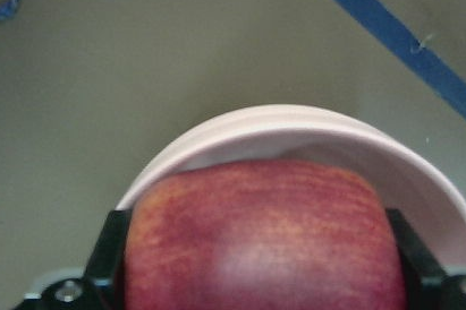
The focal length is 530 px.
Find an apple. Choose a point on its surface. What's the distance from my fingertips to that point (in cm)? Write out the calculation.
Where the fingertips would meet: pixel (252, 237), depth ≈ 15.9 cm
Apple: pixel (264, 272), depth ≈ 11.7 cm
Ahead = object depth - fingertip depth = 11.7 - 15.9 = -4.2 cm
Right of the fingertips ≈ 0.0 cm
Down from the fingertips ≈ -0.3 cm
Total distance = sqrt(ahead^2 + right^2 + down^2) = sqrt((-4.2)^2 + 0.0^2 + (-0.3)^2) = 4.2 cm
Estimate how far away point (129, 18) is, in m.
0.175
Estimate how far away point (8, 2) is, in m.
0.169
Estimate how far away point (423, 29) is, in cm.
18.8
